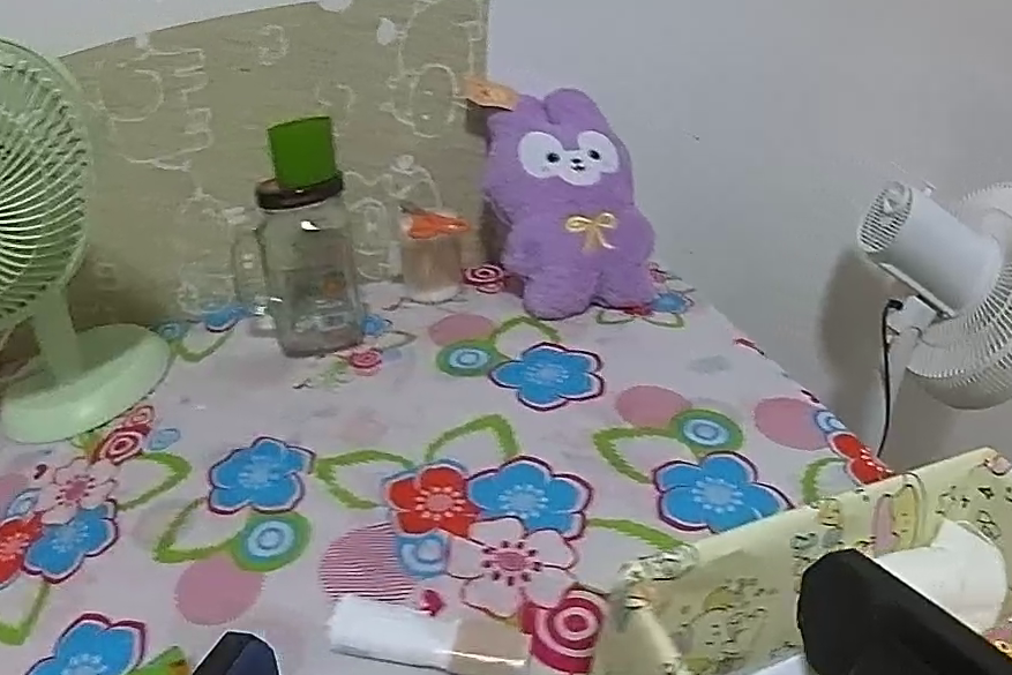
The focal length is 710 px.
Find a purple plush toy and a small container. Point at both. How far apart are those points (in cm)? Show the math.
Purple plush toy: pixel (557, 170), depth ≈ 59.3 cm
Small container: pixel (294, 263), depth ≈ 51.6 cm
Offset across the image ≈ 22.7 cm
Depth offset = 59.3 - 51.6 = 7.7 cm
Distance = √(offset across the image² + depth offset²) = √(22.7² + 7.7²) = 24.0 cm
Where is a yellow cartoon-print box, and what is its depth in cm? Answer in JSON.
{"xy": [698, 612], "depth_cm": 25.7}
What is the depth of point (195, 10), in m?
0.487
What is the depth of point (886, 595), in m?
0.081
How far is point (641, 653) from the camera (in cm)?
22.1
